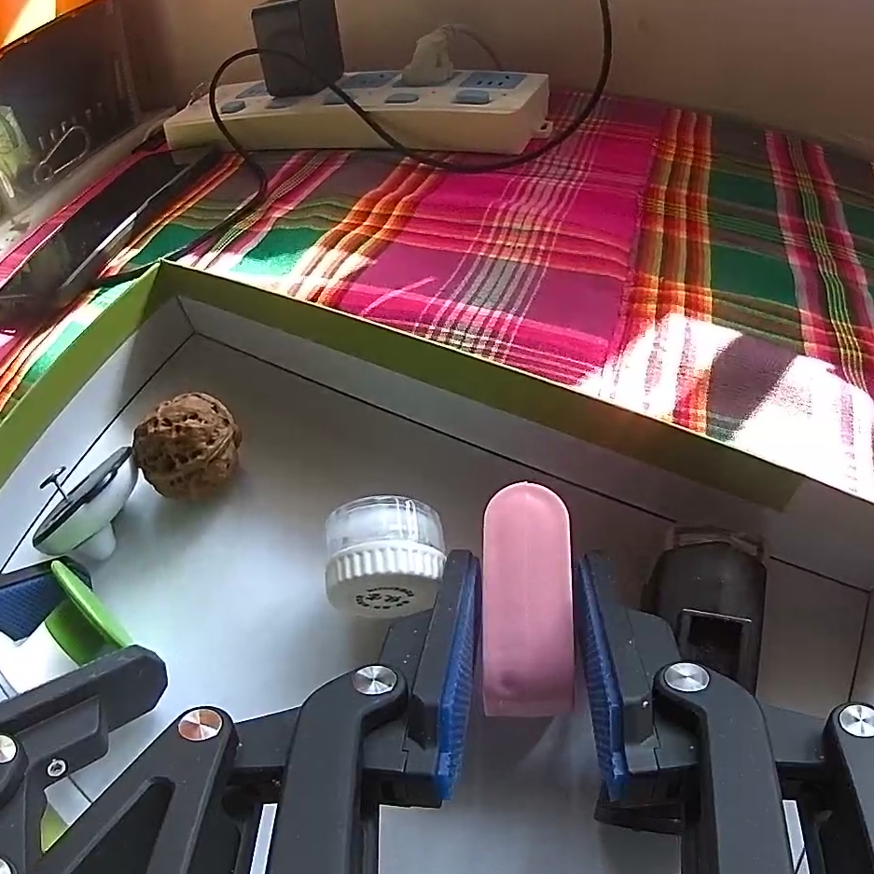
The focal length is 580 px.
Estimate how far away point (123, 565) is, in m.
0.132
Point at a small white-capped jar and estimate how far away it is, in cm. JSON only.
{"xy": [382, 556], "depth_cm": 10.9}
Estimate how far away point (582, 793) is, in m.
0.103
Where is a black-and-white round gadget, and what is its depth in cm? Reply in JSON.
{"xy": [93, 512], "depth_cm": 11.3}
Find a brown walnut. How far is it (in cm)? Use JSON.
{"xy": [188, 443], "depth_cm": 13.0}
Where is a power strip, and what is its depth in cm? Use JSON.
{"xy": [309, 123], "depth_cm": 28.3}
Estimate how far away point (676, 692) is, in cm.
7.6
